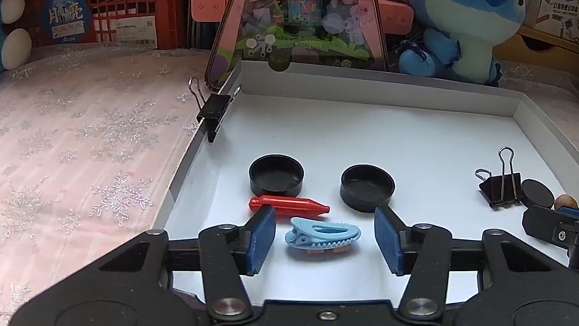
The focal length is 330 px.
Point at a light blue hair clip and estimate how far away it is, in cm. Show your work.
Location: (323, 237)
Opposite edges: (287, 232), (356, 241)
Size in pixels = √((356 − 287)² + (241 − 232)²) = 70 px
Physical size ≈ 3.7 cm
Depth = focal length × physical size ÷ size in pixels = 330 × 3.7 ÷ 70 = 17.4 cm
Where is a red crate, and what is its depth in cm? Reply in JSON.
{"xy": [97, 1], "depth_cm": 32.2}
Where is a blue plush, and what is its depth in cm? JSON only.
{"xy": [460, 1], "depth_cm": 28.1}
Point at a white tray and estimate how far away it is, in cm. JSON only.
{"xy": [373, 84], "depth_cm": 30.4}
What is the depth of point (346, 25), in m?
0.299
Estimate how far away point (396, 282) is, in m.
0.157
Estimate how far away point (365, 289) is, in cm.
15.2
